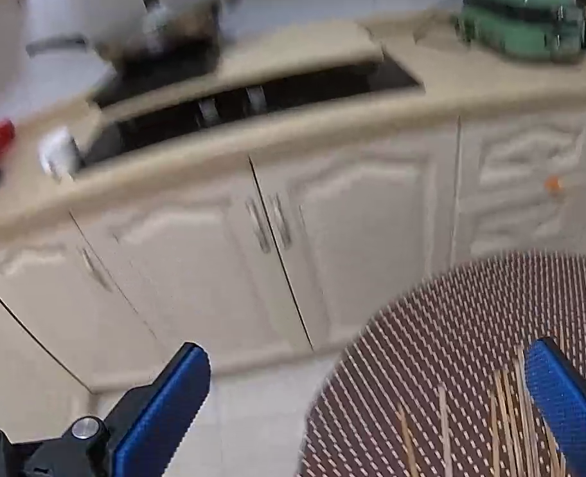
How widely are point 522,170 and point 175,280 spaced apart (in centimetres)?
83.3

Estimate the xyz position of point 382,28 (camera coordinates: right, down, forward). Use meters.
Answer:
(0.243, -0.622, 1.036)

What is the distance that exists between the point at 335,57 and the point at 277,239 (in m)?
0.39

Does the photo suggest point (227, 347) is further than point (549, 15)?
Yes

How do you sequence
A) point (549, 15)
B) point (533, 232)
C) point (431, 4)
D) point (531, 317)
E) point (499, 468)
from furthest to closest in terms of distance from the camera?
1. point (431, 4)
2. point (533, 232)
3. point (549, 15)
4. point (531, 317)
5. point (499, 468)

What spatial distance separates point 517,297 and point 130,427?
0.48 meters

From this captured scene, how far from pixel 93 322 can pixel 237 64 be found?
733 mm

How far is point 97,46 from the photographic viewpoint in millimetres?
733

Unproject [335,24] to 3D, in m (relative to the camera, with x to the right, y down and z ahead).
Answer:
(0.089, -0.538, 0.899)

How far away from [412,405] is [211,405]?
938 millimetres

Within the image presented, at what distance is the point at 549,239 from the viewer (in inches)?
38.00

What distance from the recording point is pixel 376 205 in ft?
2.65

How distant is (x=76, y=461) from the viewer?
0.213 feet

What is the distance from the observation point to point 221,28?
1047 millimetres

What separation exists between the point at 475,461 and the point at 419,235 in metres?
0.63

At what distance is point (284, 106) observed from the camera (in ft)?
2.47

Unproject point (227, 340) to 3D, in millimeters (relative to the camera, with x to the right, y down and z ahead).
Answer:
(-187, 278, 1062)

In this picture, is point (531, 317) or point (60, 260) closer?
point (531, 317)

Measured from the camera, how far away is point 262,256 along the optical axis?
34.16 inches

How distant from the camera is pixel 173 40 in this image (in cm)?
74.2

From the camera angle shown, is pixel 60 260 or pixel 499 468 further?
pixel 60 260

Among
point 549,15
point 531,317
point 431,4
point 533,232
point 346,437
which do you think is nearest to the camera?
point 346,437

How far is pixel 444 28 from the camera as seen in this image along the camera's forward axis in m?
1.01
